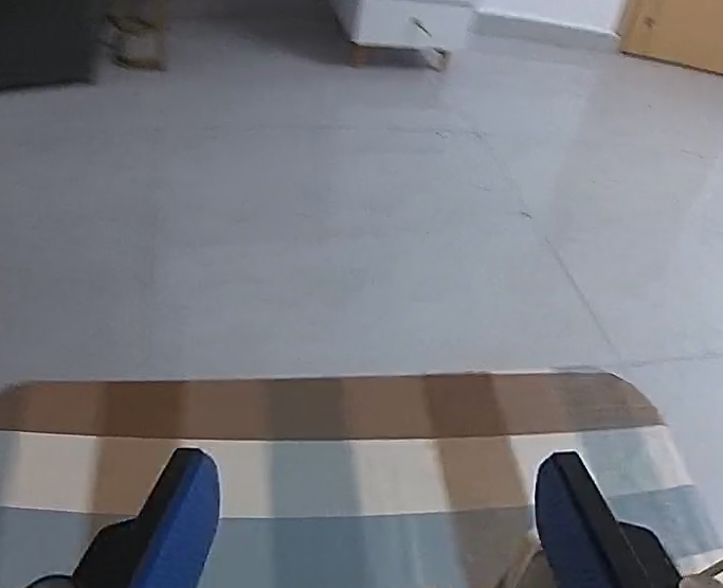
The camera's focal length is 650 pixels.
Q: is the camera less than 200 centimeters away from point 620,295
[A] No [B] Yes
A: B
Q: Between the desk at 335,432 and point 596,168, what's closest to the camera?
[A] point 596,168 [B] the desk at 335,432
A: B
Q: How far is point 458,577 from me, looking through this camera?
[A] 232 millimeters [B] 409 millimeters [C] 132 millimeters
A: B
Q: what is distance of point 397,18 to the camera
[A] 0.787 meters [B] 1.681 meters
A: B
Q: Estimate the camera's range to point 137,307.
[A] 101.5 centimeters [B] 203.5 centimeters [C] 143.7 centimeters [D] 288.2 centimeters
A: A
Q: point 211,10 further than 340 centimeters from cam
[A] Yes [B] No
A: B
